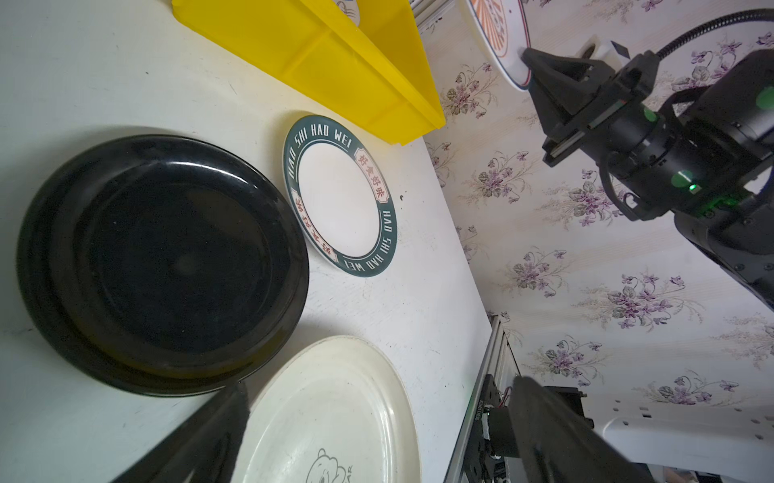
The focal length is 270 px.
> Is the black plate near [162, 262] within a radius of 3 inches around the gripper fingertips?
No.
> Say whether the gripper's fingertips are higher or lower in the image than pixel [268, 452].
Higher.
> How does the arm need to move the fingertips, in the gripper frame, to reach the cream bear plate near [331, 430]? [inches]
1.5 inches left / 5.6 inches down / 2.8 inches forward.
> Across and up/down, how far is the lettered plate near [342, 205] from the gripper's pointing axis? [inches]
1.6 inches left / 0.9 inches down.
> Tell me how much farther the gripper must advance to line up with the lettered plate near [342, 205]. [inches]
9.3 inches.
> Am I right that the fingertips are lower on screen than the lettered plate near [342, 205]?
Yes.
